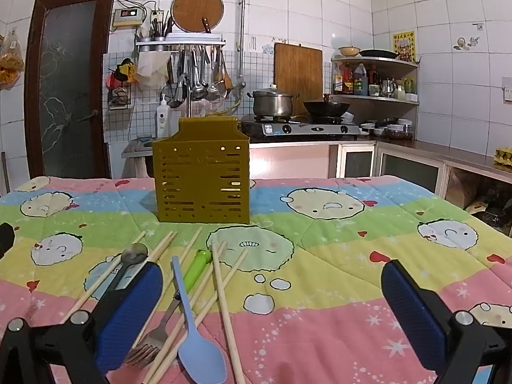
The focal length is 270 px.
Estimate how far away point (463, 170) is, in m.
1.200
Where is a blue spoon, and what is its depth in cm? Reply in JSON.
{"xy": [201, 357], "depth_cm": 16.0}
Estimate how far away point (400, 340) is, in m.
0.171
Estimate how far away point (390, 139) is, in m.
1.848
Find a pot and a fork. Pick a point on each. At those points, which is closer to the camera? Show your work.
Pot: pixel (268, 104), depth: about 150.6 cm
Fork: pixel (144, 353), depth: about 15.7 cm
Comparison: 15.7 < 150.6
Closer: fork
